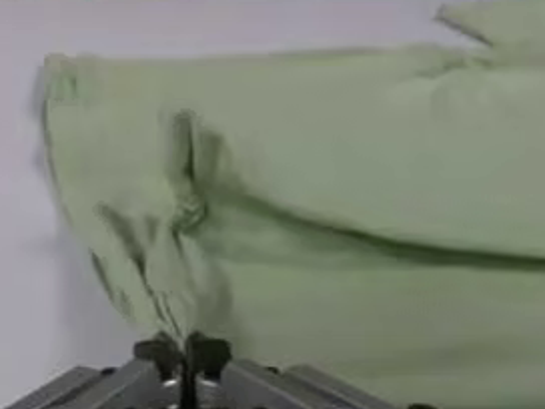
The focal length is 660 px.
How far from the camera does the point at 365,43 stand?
51.7 cm

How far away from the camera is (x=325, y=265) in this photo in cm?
29.5

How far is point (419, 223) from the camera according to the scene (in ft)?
1.041

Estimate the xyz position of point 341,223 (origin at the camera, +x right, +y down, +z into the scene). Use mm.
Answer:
(29, 8, 309)

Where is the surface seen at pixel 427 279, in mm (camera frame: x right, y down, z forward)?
(62, 31, 294)

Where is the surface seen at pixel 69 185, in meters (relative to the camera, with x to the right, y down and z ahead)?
(-0.098, -0.009, 0.306)

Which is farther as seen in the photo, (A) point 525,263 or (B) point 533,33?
(B) point 533,33

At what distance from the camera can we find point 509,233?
0.323 meters

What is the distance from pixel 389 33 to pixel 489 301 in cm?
30.6

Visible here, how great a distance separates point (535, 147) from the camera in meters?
0.392

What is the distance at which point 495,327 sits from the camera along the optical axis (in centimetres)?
27.8

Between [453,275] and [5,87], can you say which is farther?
[5,87]

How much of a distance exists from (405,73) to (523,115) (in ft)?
0.246

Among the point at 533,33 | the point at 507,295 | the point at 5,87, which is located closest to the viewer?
the point at 507,295

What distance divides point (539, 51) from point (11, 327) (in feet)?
1.411

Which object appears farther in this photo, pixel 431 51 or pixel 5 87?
pixel 431 51

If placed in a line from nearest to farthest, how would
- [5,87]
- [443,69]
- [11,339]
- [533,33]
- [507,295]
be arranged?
[11,339], [507,295], [5,87], [443,69], [533,33]

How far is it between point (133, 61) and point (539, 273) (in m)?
0.273

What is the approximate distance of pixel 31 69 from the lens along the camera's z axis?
0.420 m

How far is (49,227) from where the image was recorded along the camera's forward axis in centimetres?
30.3

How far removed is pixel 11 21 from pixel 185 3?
0.475 feet

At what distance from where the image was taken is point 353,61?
18.13 inches

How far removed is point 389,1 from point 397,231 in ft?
1.119
